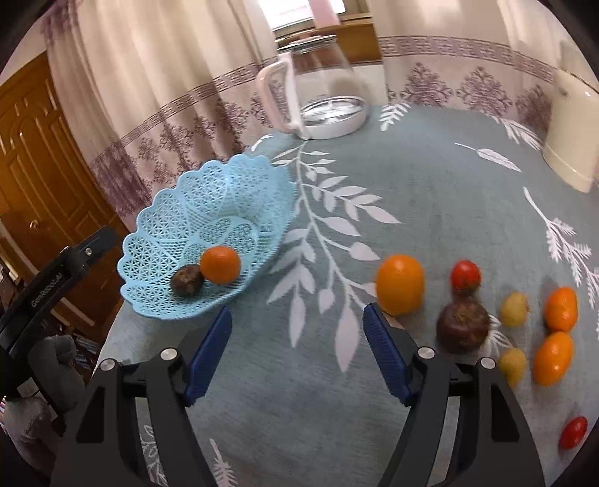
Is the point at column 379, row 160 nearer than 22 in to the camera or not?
yes

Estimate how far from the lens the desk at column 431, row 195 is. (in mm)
218

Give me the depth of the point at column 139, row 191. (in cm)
115.7

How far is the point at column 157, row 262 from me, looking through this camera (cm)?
24.3

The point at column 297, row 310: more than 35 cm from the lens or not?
no

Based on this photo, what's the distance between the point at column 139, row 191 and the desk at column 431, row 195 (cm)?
148.9

